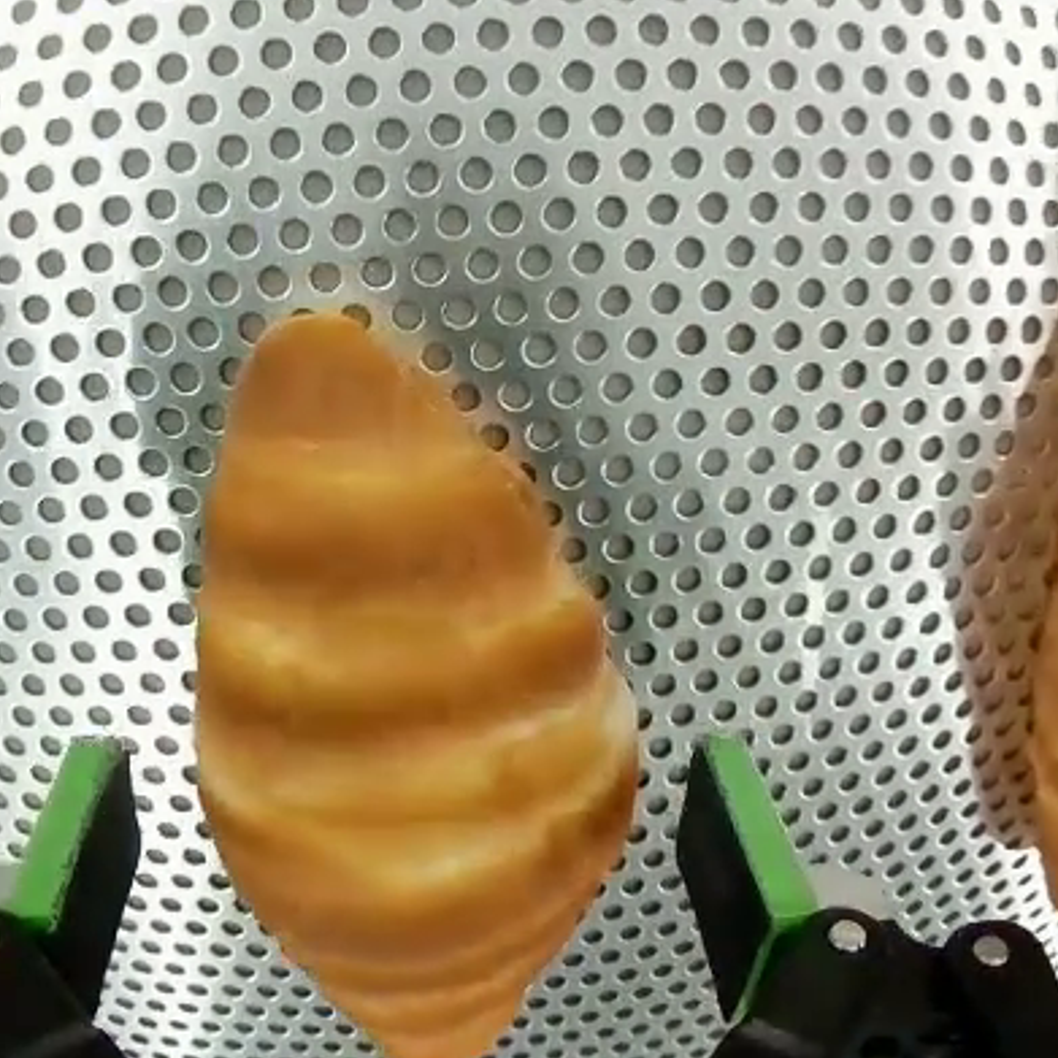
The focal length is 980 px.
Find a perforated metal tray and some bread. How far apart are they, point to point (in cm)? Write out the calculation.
Perforated metal tray: at (764, 161), depth ≈ 14.0 cm
Bread: at (415, 710), depth ≈ 12.7 cm
Gap in the image plane ≈ 9.7 cm
Depth gap = 14.0 − 12.7 = 1.3 cm
Straight-line distance = √(gap in the image plane² + depth gap²) = √(9.7² + 1.3²) = 9.8 cm
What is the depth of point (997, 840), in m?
0.185
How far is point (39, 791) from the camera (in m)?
0.183
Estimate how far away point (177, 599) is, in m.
0.168
